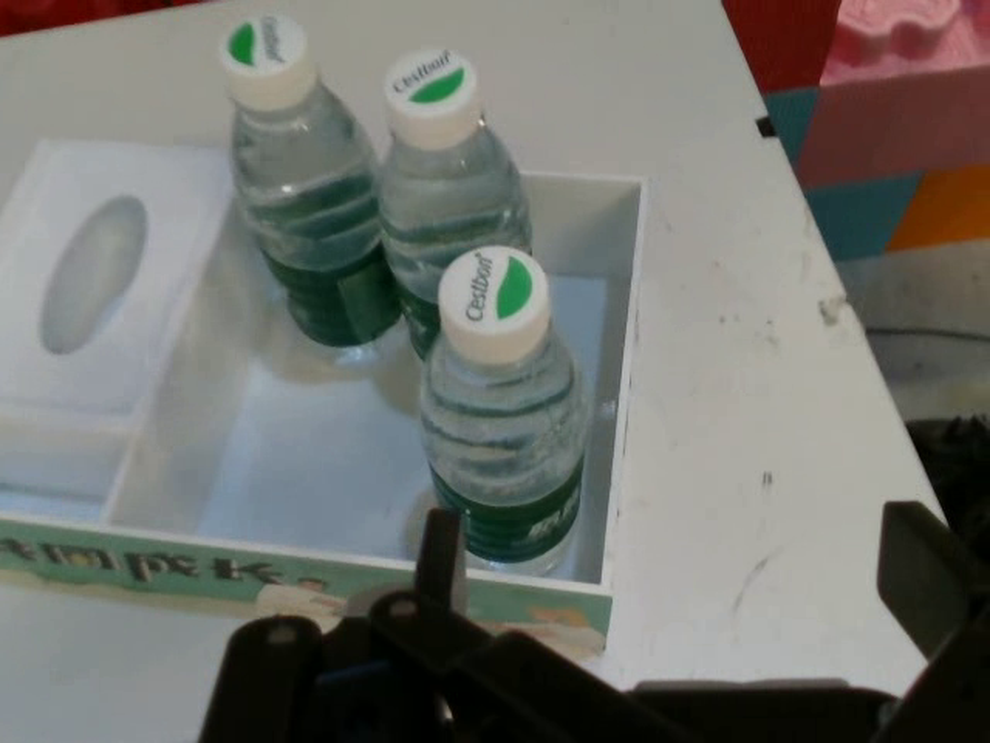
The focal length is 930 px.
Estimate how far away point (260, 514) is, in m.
0.44
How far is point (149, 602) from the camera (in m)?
0.43
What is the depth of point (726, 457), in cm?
44.4
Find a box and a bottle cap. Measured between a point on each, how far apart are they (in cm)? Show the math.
Box: pixel (269, 468), depth ~ 45.6 cm
Bottle cap: pixel (492, 290), depth ~ 27.0 cm
Offset in the image plane ~ 13.0 cm
Depth offset = 45.6 - 27.0 = 18.6 cm
Total distance = sqrt(offset in the image plane**2 + depth offset**2) = sqrt(13.0**2 + 18.6**2) = 22.7 cm
